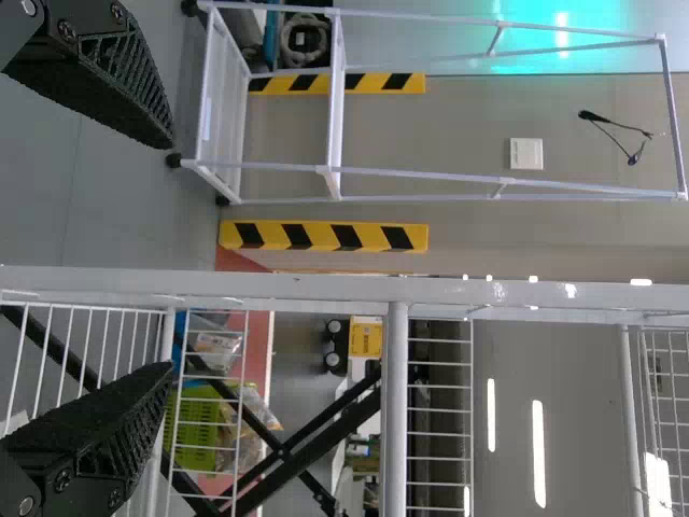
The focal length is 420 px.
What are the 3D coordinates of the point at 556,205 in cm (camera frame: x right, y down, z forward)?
(76.5, -17.7, 151.7)

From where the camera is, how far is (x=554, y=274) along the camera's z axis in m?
2.06

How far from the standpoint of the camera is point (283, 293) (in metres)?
0.27

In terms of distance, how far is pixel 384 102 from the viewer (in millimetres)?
1674

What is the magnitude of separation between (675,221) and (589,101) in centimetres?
53.0

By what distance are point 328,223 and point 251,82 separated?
0.70 m

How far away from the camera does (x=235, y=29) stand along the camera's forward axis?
5.861ft

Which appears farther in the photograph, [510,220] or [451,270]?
[451,270]

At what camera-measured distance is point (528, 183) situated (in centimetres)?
133.0

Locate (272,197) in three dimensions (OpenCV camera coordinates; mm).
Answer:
(-275, -220, 1645)

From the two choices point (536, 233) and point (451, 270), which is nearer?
point (536, 233)

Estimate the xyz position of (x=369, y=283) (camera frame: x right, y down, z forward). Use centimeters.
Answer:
(1.6, 1.9, 26.8)

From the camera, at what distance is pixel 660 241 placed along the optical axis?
4.760 ft

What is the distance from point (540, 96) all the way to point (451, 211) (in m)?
0.58

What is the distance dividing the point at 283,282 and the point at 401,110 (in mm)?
1532

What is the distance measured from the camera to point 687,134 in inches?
59.99

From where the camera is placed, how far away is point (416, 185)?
1.59 m

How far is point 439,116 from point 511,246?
56.6cm

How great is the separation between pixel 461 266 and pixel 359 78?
0.94 m

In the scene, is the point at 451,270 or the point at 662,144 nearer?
the point at 662,144

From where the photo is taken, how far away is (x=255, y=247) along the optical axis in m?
1.63
